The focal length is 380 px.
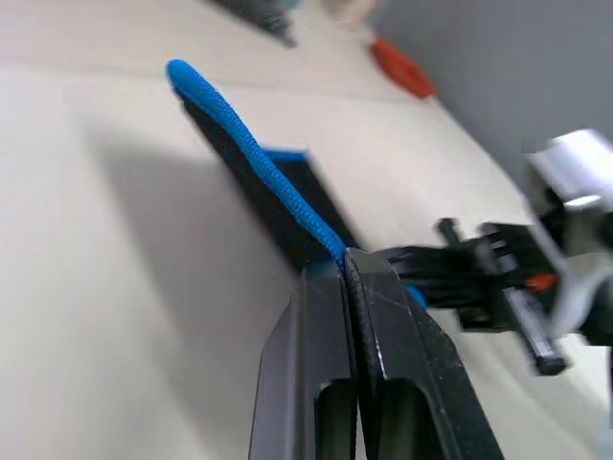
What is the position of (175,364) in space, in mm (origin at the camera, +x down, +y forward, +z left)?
(49, 135, 47)

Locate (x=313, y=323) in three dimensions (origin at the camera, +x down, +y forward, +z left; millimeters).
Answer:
(16, 64, -1)

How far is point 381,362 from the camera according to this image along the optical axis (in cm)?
5.8

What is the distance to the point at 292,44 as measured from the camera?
396mm

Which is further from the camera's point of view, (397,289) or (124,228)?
(124,228)

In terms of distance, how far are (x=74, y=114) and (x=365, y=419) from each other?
18.3 centimetres

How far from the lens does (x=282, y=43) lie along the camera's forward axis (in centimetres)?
38.1

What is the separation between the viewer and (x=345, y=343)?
62mm

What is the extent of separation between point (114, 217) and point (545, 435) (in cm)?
30.1

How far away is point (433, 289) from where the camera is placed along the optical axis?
20.2cm

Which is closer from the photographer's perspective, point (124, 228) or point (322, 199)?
point (124, 228)

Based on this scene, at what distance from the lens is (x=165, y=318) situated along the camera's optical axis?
143 mm

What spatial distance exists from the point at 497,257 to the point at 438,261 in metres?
0.030

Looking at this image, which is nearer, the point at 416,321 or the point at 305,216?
the point at 416,321

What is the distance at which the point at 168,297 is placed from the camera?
148 mm

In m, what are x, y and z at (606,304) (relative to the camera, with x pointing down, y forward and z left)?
(0.042, 0.205, -0.166)

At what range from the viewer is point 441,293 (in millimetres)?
203

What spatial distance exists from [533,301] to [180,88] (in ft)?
0.634

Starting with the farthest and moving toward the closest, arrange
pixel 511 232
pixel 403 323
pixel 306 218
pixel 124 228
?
pixel 511 232 > pixel 124 228 > pixel 306 218 > pixel 403 323

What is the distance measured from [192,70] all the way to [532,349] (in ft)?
0.622

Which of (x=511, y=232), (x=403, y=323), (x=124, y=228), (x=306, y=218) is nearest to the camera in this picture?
(x=403, y=323)

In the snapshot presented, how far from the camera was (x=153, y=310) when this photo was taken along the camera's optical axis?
0.142 metres
